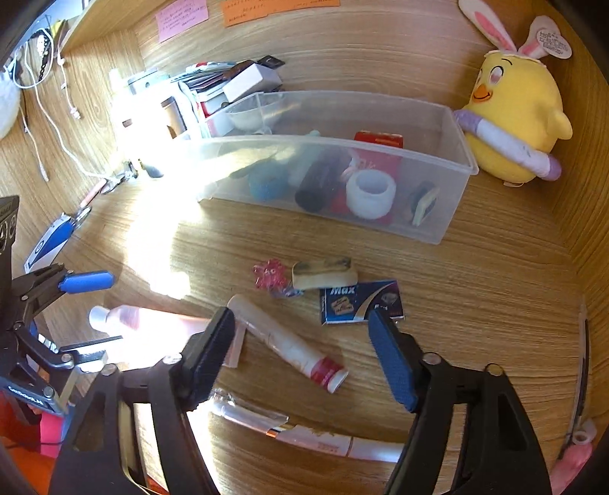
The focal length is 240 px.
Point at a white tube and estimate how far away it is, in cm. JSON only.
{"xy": [286, 344], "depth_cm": 12.1}
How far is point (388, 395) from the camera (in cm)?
10.5
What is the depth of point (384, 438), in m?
0.089
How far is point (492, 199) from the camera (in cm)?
18.9
